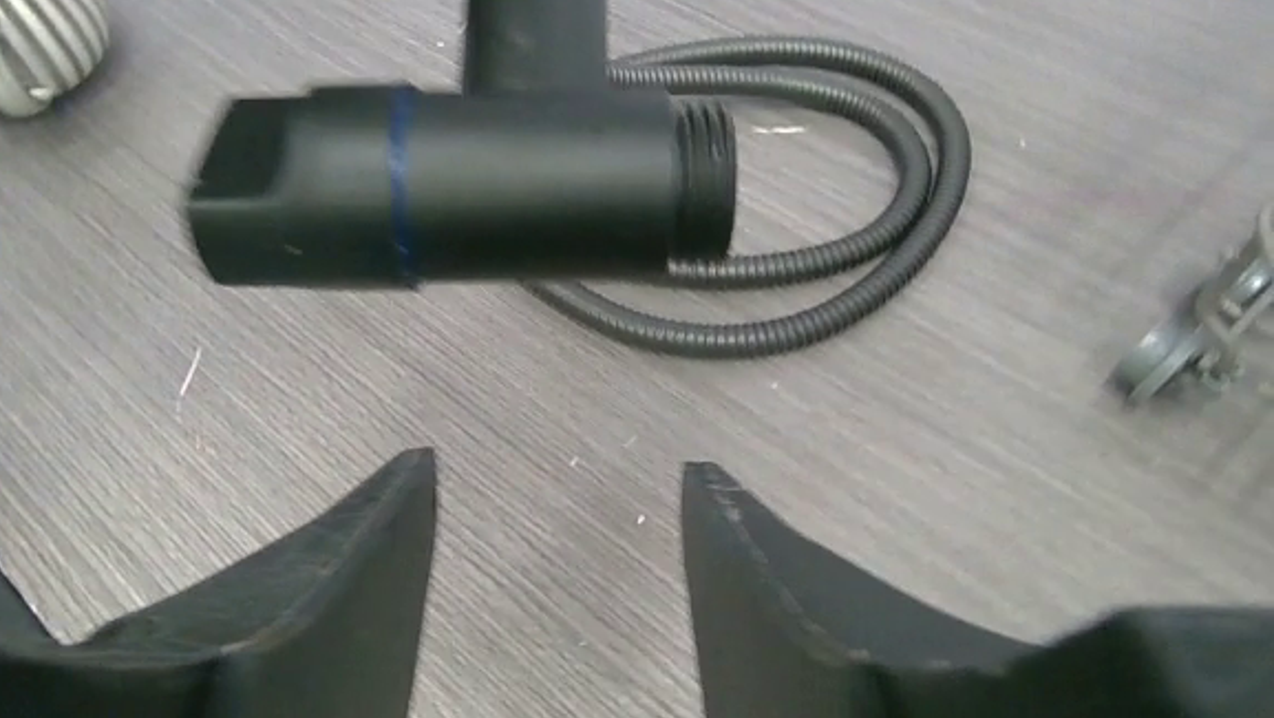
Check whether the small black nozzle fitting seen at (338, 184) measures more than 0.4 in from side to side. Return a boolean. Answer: True
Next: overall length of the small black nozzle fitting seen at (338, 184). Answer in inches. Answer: It's 2.4 in long.
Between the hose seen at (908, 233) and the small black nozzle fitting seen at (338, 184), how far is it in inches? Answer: It comes to 12.9 in.
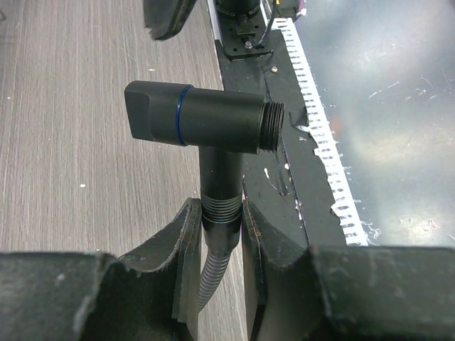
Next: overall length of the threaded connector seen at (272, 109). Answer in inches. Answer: It's 0.7 in long.
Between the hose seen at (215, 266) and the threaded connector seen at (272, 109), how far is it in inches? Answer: It comes to 3.6 in.
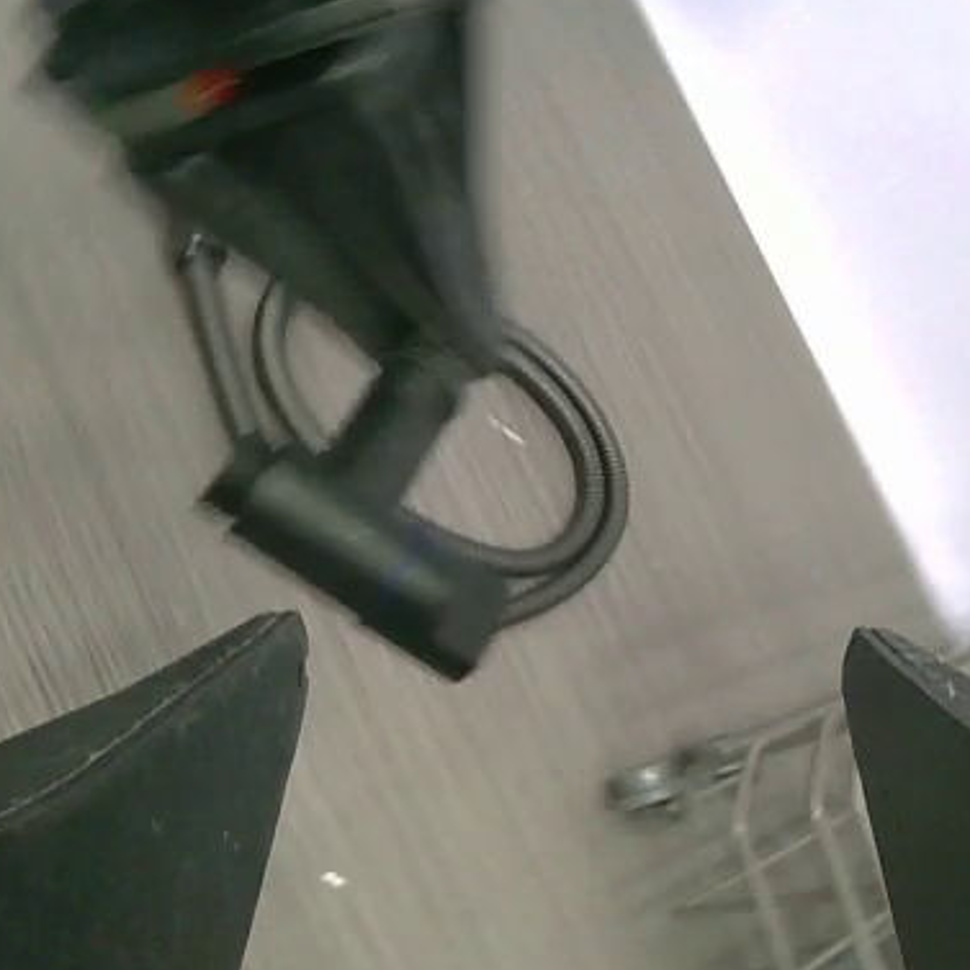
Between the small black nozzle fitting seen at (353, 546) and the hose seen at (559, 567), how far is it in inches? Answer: It comes to 12.0 in.
